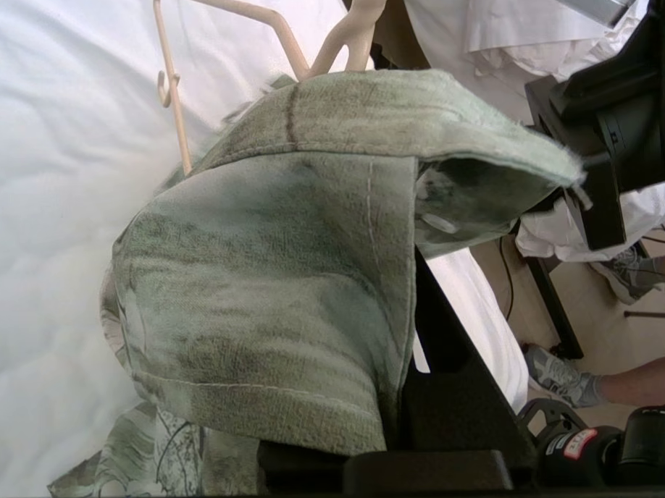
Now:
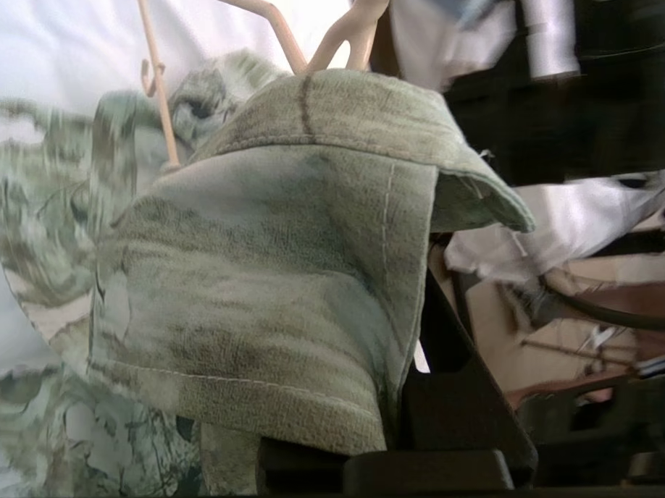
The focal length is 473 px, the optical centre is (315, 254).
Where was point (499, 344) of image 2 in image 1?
[599, 320]
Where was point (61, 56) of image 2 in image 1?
[82, 173]
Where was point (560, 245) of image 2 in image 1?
[644, 214]
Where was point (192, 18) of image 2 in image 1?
[196, 100]
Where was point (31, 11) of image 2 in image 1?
[49, 139]
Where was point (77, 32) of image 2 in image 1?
[93, 146]
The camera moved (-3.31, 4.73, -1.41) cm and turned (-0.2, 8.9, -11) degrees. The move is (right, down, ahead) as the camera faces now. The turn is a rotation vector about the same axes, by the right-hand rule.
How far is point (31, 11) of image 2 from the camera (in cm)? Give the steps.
Match in image 1: (49, 139)
Lens distortion: small
Without the rotation = (49, 139) rotated by (0.2, -8.9, 11) degrees = (-26, 64)
Parallax in x = -26 − 31 = -57 px
Pixels from centre = -26 − 315 = -341 px
Depth = (focal length × move right − pixels from centre × move ahead) / parallax = (473 × (-3.31) − (-341) × (-1.41)) / (-57) = (-1565.63 − 480.81) / (-57) = -2046.44 / (-57) = 35.9 cm
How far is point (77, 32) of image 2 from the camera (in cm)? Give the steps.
Match in image 1: (93, 146)
Lens distortion: small
Without the rotation = (93, 146) rotated by (0.2, -8.9, 11) degrees = (24, 83)
Parallax in x = 24 − 77 = -53 px
Pixels from centre = 24 − 315 = -291 px
Depth = (focal length × move right − pixels from centre × move ahead) / parallax = (473 × (-3.31) − (-291) × (-1.41)) / (-53) = (-1565.63 − 410.31) / (-53) = -1975.94 / (-53) = 37.3 cm
